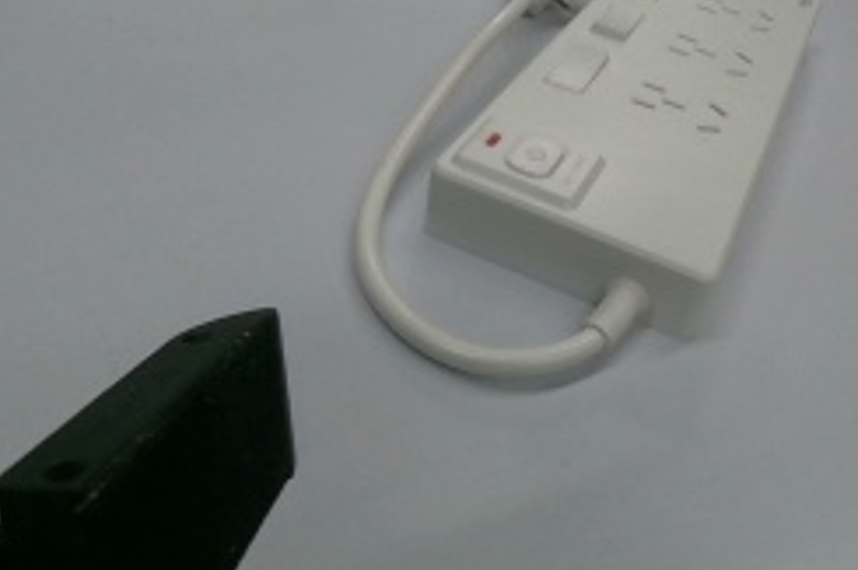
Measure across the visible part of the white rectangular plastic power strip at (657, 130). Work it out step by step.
Actual span ≈ 8.3 cm
Opposite edges: (521, 75), (758, 171)
Span in the image = √((758 − 521)² + (171 − 75)²) = 256 px
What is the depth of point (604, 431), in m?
0.192
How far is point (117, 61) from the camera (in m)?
0.265
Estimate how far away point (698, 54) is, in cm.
28.4
